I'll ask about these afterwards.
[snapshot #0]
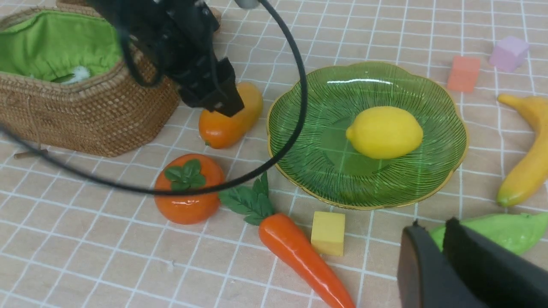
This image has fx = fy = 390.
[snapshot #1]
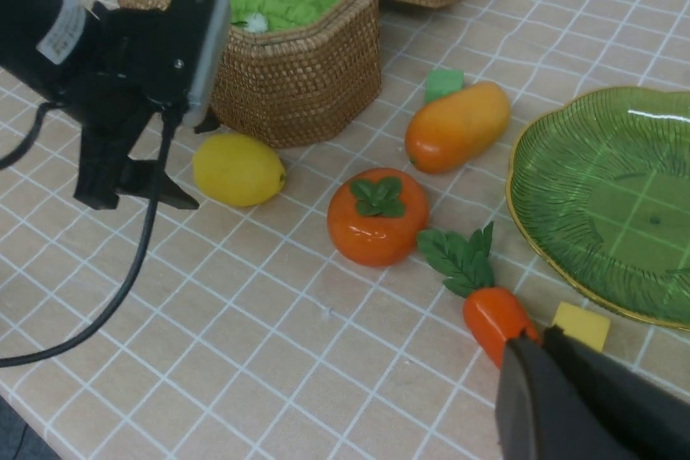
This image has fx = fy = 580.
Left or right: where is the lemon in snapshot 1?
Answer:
Left.
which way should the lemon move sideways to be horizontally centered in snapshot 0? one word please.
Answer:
Left.
